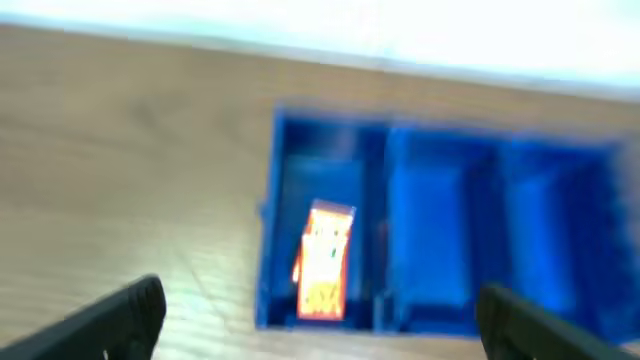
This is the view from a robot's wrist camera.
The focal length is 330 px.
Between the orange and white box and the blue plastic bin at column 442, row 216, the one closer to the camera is the orange and white box.
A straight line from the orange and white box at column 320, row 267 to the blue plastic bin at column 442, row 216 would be 15.2 cm long.
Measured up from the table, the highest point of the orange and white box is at 5.2 cm.
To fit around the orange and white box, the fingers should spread 4.0 cm.
